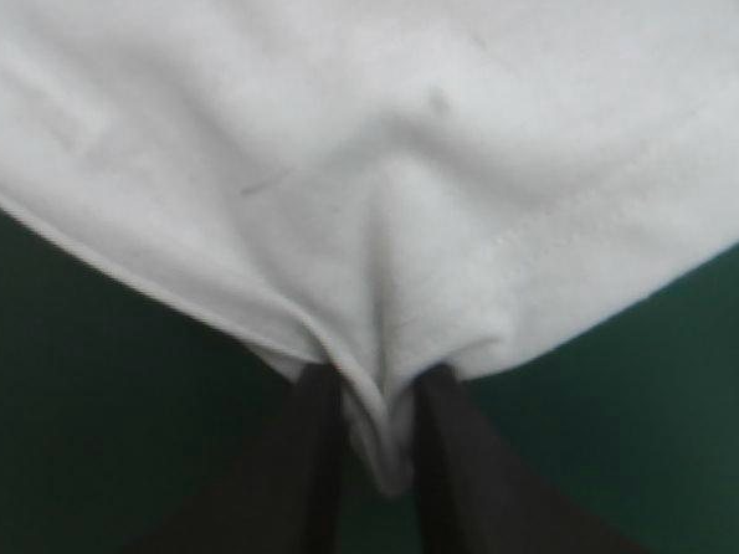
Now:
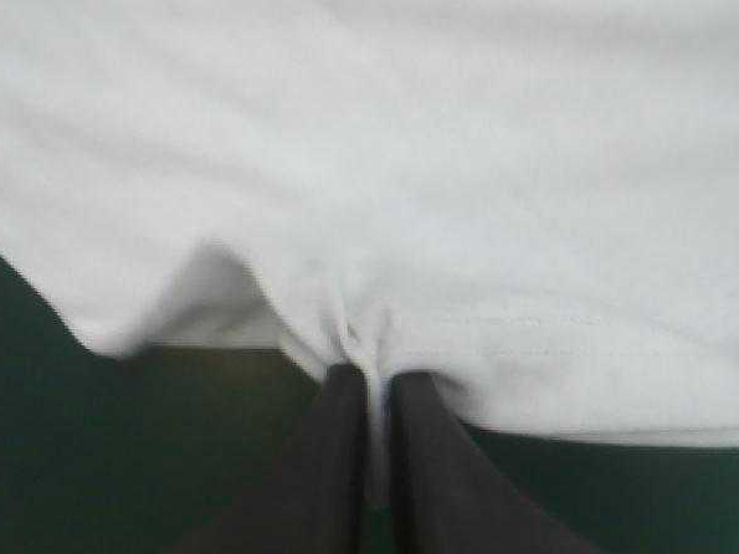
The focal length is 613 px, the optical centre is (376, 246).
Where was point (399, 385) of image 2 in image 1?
on the gripper
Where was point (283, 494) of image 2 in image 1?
on the gripper
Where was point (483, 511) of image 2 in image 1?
on the gripper
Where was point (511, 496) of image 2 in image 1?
on the gripper
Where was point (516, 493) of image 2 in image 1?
on the gripper
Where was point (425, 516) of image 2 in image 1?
on the gripper
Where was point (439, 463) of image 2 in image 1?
on the gripper
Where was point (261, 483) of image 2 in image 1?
on the gripper
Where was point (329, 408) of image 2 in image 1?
on the gripper
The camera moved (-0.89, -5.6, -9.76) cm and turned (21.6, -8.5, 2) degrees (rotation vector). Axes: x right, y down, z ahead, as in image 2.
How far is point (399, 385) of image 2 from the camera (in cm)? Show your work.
In image 1: it moves with the camera, so can't triangulate
Depth ≈ 10.5 cm
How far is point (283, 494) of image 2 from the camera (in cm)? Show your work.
In image 1: it moves with the camera, so can't triangulate
Depth ≈ 7.4 cm
